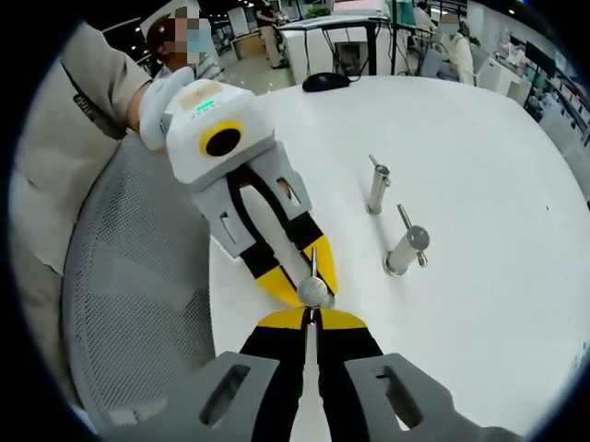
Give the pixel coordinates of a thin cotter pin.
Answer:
(312, 263)

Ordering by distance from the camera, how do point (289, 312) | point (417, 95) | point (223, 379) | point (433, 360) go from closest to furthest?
1. point (223, 379)
2. point (289, 312)
3. point (433, 360)
4. point (417, 95)

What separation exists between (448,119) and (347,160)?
262 mm

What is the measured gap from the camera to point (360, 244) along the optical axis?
19.2 cm

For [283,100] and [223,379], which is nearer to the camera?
[223,379]

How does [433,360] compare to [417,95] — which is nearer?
[433,360]

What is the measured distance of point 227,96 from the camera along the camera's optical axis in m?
0.084

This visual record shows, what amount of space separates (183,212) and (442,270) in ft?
1.065

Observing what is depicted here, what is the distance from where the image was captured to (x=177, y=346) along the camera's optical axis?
0.566 feet

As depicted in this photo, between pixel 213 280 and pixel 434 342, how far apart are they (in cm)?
24.3

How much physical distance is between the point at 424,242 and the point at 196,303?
0.279m

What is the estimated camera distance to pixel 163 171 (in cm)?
20.8

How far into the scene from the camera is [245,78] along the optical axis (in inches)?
104.39

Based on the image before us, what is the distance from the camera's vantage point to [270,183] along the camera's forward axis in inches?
5.59

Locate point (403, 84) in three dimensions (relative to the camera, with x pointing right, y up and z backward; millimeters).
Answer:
(245, 352, -355)

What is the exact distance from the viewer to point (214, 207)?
0.131 metres

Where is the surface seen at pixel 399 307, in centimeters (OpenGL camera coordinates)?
(8.7, -7.8, -15.5)

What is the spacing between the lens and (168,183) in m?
0.215
